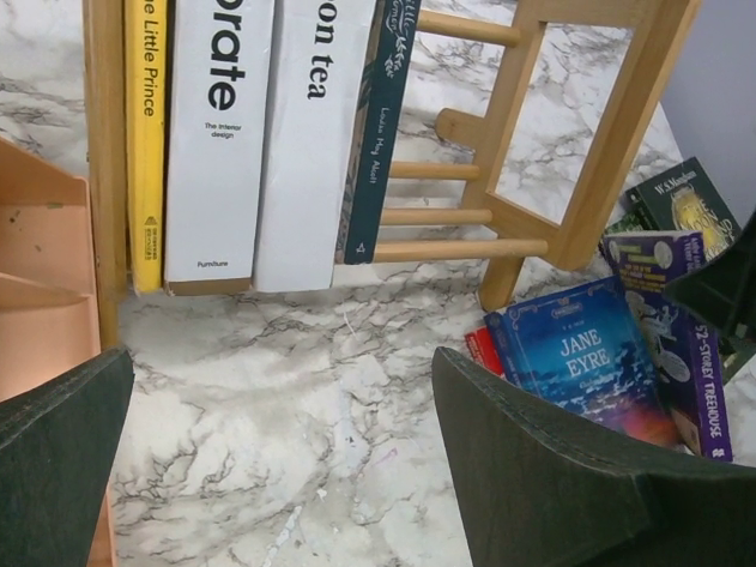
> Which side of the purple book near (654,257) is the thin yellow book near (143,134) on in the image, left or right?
Left.
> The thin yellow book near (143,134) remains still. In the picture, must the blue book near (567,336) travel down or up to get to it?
Up.
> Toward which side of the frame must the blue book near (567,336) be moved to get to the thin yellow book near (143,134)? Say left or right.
Left.
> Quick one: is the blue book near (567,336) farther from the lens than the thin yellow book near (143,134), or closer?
Farther.
